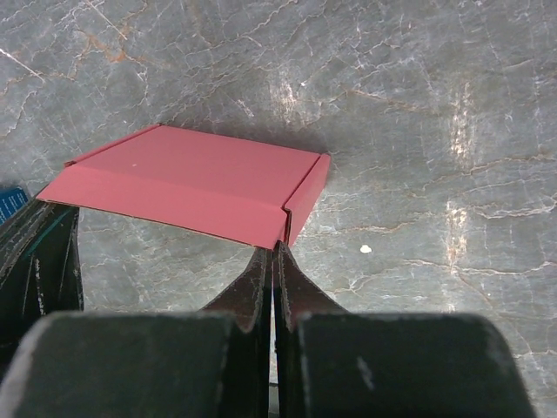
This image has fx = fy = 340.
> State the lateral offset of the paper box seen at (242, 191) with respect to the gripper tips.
1.4 centimetres left
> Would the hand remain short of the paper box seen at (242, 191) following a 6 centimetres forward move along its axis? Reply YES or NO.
NO
